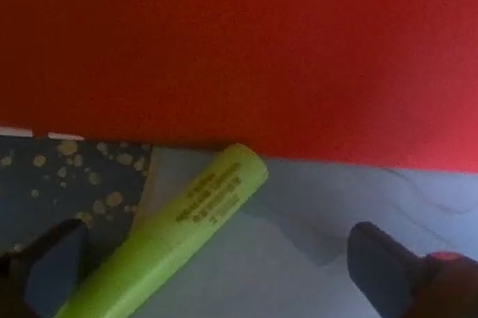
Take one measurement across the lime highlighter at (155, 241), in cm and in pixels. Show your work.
Actual size ≈ 1.8 cm
Opposite edges: (140, 225), (181, 268)
Size in the image = √((181 − 140)² + (268 − 225)²) = 59 px
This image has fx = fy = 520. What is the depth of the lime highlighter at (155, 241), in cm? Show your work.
Depth = focal length × actual size ÷ size in the image = 520 × 1.8 ÷ 59 = 15.9 cm
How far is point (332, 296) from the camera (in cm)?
15.8
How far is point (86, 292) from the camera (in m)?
0.14
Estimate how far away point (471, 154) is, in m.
0.17
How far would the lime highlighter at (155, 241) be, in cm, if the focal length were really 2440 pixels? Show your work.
Depth = focal length × actual size ÷ size in the image = 2440 × 1.8 ÷ 59 = 74.4 cm
